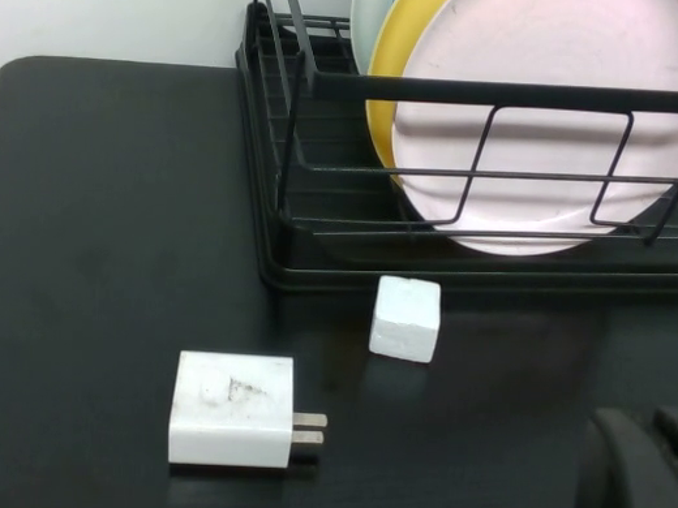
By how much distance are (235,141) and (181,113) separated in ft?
0.173

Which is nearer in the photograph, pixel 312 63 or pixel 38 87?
pixel 312 63

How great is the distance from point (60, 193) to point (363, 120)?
23.7 cm

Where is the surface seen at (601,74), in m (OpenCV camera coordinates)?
(0.156, -0.106, 0.472)

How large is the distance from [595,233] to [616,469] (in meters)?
0.417

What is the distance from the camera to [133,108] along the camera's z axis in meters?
0.595

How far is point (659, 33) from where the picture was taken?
461 millimetres

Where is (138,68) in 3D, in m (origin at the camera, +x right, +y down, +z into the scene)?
(-0.163, -0.151, 0.647)

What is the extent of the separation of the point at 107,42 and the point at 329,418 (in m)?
0.429

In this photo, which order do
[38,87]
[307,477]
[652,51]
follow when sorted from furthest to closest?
[38,87]
[652,51]
[307,477]

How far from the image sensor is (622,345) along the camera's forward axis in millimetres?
456

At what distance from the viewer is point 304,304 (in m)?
0.448

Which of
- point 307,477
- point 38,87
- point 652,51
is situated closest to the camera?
point 307,477

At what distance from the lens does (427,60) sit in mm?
448

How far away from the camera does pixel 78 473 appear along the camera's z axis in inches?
13.44

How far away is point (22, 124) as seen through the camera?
558 mm

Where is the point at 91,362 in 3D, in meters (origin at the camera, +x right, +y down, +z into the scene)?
(-0.123, 0.054, 0.392)

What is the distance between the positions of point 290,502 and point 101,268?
0.184m

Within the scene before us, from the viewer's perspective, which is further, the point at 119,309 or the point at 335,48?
the point at 335,48

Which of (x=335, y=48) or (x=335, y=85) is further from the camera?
(x=335, y=48)

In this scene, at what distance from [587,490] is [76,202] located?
0.439 m

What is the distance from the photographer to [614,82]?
0.475m

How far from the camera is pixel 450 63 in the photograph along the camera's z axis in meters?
0.453
